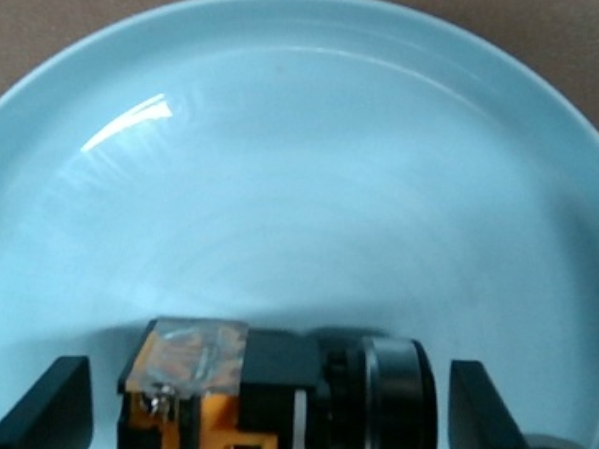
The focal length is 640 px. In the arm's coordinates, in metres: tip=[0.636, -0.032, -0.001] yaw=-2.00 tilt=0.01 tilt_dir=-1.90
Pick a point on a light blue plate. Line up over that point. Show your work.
Light blue plate: pixel (292, 158)
Going straight down, the gripper lands at: (269, 397)
Gap right in the picture: about 0.007 m
Gap up in the picture: about 0.062 m
Picture right, in the arm's axes = (cos(yaw), sin(yaw)) = (cos(-2.00), sin(-2.00)) = (-0.416, -0.909)
Picture up, in the arm's axes = (-sin(yaw), cos(yaw)) = (0.909, -0.416)
Move = gap right * picture right + gap up * picture up = 0.007 * (-0.416, -0.909) + 0.062 * (0.909, -0.416) = (0.053, -0.032) m
New position = tip + move = (0.636, -0.032) + (0.053, -0.032) = (0.689, -0.064) m
Length of the move = sqrt(0.053^2 + (-0.032)^2) = 0.062 m
Lined up to begin with (within 0.02 m)? 0.062 >= 0.02, so no
